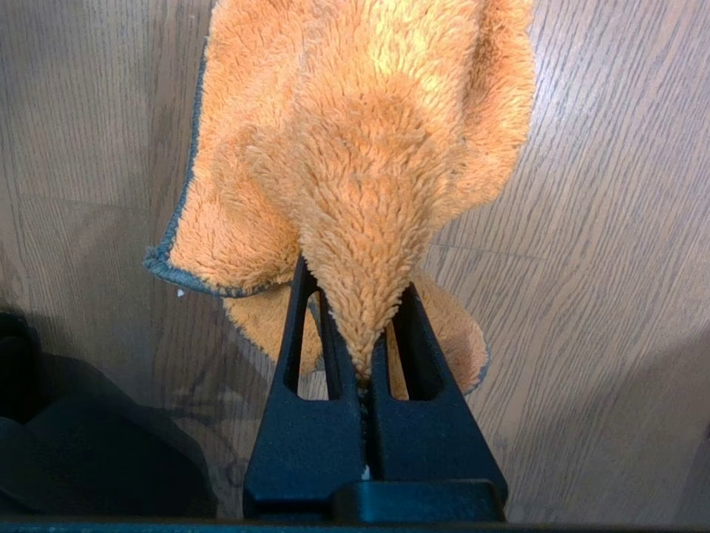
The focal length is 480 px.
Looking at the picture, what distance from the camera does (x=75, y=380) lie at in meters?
0.504

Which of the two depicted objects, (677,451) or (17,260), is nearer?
(17,260)

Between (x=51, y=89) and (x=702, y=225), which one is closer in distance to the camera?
(x=51, y=89)

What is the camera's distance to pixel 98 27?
0.377 metres

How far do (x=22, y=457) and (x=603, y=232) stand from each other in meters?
0.510

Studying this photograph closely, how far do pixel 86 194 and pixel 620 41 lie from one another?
19.03 inches

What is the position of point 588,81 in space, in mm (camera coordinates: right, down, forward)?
(193, -154, 413)

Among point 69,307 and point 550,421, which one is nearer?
point 69,307

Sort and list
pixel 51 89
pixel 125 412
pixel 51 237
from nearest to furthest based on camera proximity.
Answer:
pixel 51 89
pixel 51 237
pixel 125 412

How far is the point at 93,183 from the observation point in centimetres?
42.5

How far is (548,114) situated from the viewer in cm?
42.1

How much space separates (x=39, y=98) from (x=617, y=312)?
22.78 inches

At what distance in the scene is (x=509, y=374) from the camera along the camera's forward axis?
1.699 feet

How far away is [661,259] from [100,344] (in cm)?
56.8

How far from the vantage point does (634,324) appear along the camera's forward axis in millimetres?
494

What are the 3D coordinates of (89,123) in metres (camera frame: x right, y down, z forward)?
(-0.241, -0.129, 0.405)

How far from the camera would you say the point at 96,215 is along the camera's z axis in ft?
1.433

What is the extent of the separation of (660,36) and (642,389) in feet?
1.117

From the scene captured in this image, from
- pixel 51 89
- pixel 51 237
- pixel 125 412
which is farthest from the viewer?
pixel 125 412

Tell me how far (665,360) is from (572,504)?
0.208 metres

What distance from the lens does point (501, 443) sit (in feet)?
1.803

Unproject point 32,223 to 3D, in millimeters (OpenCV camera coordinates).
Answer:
(-318, -42, 435)

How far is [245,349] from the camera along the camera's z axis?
1.634ft
